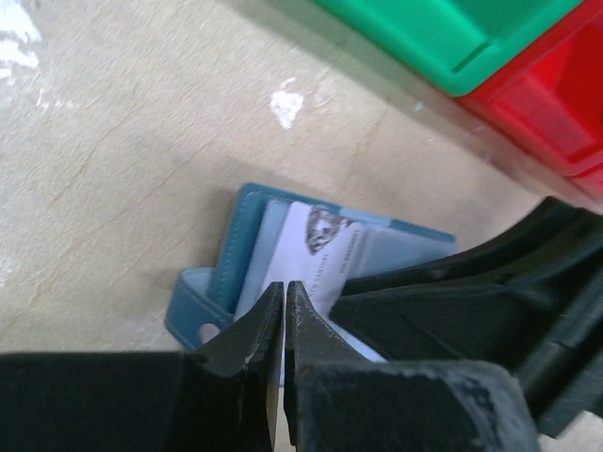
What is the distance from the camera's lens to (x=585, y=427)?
40.3 cm

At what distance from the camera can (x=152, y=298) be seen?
16.5cm

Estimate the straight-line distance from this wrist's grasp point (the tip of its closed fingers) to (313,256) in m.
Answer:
0.035

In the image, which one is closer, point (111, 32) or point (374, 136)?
point (111, 32)

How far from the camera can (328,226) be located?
17.9 cm

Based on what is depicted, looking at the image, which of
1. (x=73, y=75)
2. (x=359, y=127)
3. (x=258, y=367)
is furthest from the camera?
(x=359, y=127)

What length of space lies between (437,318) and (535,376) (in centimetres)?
4.1

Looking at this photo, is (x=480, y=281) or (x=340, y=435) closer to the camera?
(x=340, y=435)

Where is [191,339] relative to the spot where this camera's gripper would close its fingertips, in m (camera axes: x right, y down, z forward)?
(-0.043, 0.025, 0.016)

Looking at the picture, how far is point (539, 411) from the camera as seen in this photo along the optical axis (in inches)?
5.57

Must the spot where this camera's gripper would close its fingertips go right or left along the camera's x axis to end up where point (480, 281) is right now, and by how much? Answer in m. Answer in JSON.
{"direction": "right", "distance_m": 0.082}

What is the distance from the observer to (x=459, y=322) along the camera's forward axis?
0.159 metres

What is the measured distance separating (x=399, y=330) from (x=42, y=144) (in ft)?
0.546

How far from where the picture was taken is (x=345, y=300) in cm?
17.8

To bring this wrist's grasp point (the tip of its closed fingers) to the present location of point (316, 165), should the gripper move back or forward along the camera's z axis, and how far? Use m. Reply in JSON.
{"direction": "forward", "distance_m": 0.042}

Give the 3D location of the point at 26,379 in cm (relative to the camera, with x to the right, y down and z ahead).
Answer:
(-2.4, 1.3, 3.1)

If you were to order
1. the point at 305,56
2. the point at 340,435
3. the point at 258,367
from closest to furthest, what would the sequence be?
1. the point at 340,435
2. the point at 258,367
3. the point at 305,56

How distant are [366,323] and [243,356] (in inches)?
4.35

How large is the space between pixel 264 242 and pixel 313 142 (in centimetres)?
6.0

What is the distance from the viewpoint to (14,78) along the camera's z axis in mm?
129

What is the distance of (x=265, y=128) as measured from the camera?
0.174 meters

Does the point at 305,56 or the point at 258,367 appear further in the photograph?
the point at 305,56

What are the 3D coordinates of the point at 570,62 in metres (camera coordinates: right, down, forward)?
(0.187, -0.118, 0.255)

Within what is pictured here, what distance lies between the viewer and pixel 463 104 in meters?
0.228

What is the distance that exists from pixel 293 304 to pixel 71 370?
8.4cm

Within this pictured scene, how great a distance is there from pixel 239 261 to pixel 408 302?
3.09 inches

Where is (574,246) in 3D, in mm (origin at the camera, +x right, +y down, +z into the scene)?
(101, 6, 136)
